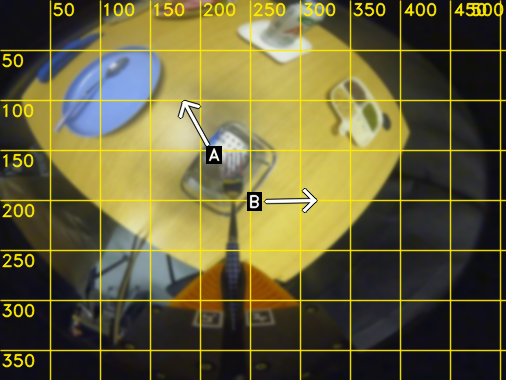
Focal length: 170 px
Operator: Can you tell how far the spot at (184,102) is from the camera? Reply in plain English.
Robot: I'd say 22.3 centimetres.
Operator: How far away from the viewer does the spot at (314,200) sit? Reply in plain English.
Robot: Its depth is about 33.6 centimetres.
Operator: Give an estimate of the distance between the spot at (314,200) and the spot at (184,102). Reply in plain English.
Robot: About 31.4 centimetres apart.
